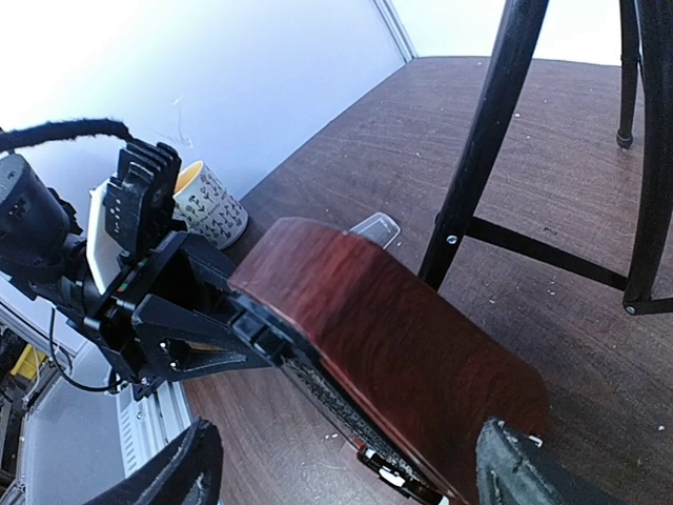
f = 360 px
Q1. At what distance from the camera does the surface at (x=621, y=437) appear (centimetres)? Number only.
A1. 14.9

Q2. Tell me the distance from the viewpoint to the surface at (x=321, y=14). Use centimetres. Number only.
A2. 61.9

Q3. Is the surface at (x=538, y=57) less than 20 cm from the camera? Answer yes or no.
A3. No

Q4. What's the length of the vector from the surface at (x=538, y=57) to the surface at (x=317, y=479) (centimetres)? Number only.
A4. 65.2

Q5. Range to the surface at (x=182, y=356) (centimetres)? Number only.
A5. 19.6

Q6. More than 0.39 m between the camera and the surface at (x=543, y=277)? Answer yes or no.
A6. No

